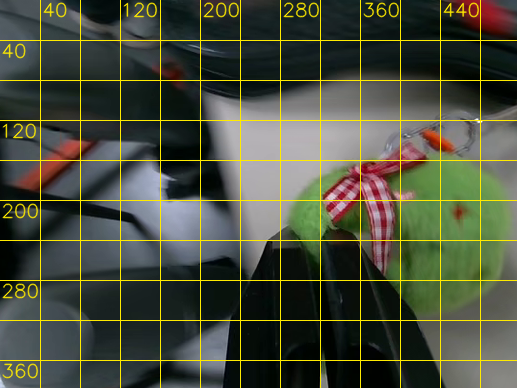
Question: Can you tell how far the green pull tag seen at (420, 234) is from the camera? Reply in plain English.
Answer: Around 86mm.

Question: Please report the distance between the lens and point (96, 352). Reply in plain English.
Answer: Close to 262mm.

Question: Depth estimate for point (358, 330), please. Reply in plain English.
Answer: It's roughly 61mm from the lens.

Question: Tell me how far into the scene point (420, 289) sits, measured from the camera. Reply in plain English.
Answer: The camera is 87mm from point (420, 289).

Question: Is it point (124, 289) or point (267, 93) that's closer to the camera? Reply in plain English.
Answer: Going with point (267, 93).

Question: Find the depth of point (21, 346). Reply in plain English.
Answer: It's roughly 238mm from the lens.

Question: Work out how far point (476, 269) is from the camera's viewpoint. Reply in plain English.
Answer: 89mm or so.

